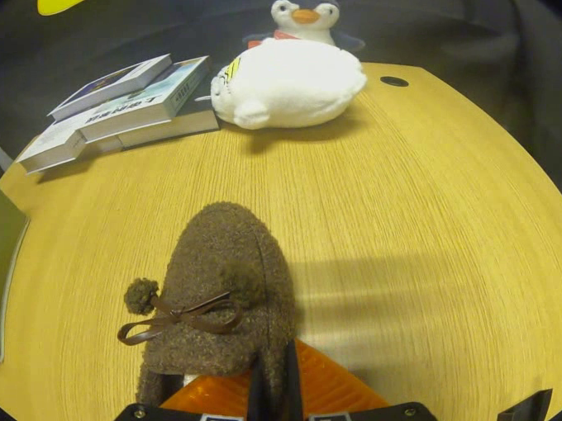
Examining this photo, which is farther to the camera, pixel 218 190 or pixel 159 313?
pixel 218 190

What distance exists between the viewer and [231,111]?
309mm

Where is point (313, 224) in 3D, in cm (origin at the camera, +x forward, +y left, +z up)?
(23.3, -2.8, -1.4)

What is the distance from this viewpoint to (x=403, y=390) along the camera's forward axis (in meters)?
0.13

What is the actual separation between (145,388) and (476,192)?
34.7 centimetres

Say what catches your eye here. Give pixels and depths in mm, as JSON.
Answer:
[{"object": "wooden desk", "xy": [401, 205], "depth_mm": 239}, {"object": "plush penguin", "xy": [296, 64], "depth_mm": 265}]

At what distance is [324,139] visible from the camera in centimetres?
31.6

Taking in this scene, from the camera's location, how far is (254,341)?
112 millimetres

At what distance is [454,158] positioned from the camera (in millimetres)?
282

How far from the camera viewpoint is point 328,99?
273 millimetres

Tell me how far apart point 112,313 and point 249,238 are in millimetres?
158

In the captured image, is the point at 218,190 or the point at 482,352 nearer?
the point at 482,352

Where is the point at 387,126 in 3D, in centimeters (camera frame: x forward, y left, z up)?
(33.0, -14.1, 13.2)

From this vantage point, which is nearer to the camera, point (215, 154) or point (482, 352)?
point (482, 352)

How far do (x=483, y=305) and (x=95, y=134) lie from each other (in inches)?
20.54

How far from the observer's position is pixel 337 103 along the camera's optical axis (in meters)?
0.28

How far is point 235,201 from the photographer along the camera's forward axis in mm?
261

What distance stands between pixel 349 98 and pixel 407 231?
17.9cm
